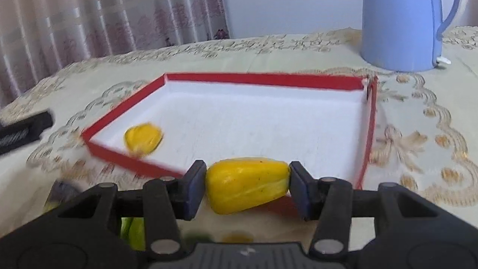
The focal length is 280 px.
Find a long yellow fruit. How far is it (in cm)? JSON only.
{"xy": [248, 183], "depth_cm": 12.2}
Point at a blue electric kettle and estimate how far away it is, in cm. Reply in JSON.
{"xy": [405, 0], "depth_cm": 35.7}
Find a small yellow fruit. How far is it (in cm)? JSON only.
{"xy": [142, 136], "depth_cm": 29.9}
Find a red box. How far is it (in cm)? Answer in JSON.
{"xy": [263, 78], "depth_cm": 37.1}
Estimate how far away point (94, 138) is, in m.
0.319
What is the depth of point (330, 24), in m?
1.121
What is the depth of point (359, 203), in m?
0.087
